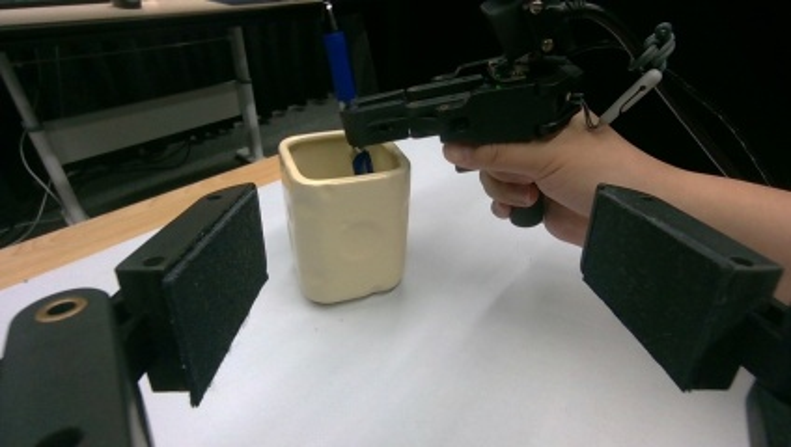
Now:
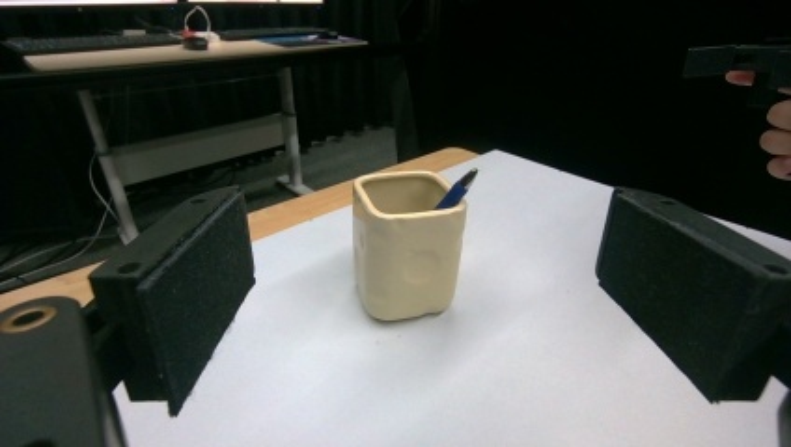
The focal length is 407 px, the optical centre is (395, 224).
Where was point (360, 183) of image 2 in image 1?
[287, 146]
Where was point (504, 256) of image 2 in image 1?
[462, 223]
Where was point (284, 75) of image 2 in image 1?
[235, 37]
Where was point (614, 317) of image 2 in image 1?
[578, 285]
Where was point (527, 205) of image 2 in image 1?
hidden
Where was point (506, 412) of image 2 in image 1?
[458, 401]
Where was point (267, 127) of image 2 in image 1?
[221, 96]
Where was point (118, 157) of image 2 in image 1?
[52, 132]
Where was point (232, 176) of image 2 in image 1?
[188, 150]
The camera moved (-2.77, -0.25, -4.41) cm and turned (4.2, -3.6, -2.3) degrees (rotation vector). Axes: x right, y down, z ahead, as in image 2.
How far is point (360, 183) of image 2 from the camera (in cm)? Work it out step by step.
Same point in image 1: (287, 146)
Lens distortion: small
Without the rotation = (287, 146) rotated by (-4.2, 3.6, 2.3) degrees = (318, 174)
Parallax in x = 318 − 360 = -42 px
Pixels from centre = 318 − 395 = -77 px
Depth = (focal length × move right − pixels from centre × move ahead) ÷ parallax = (407 × (-2.77) − (-77) × (-4.41)) ÷ (-42) = (-1127.39 − 339.57) ÷ (-42) = -1466.96 ÷ (-42) = 34.9 cm
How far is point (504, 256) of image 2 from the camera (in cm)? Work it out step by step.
Same point in image 1: (462, 223)
Lens distortion: small
Without the rotation = (462, 223) rotated by (-4.2, 3.6, 2.3) degrees = (488, 256)
Parallax in x = 488 − 504 = -16 px
Pixels from centre = 488 − 395 = 93 px
Depth = (focal length × move right − pixels from centre × move ahead) ÷ parallax = (407 × (-2.77) − 93 × (-4.41)) ÷ (-16) = (-1127.39 − (-410.13)) ÷ (-16) = -717.26 ÷ (-16) = 44.8 cm
